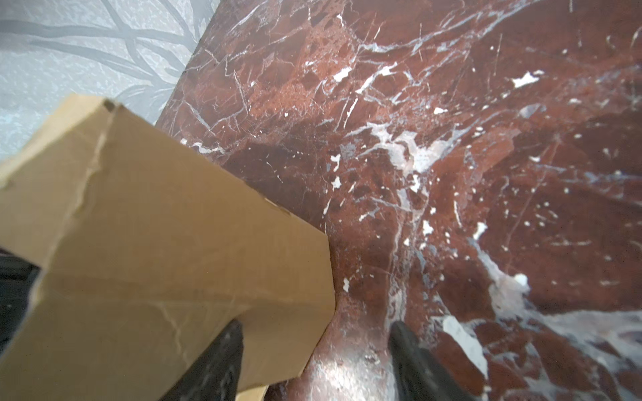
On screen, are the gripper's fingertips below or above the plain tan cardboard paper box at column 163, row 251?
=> below
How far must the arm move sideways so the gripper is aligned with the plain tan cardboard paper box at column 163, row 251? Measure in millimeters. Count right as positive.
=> -46
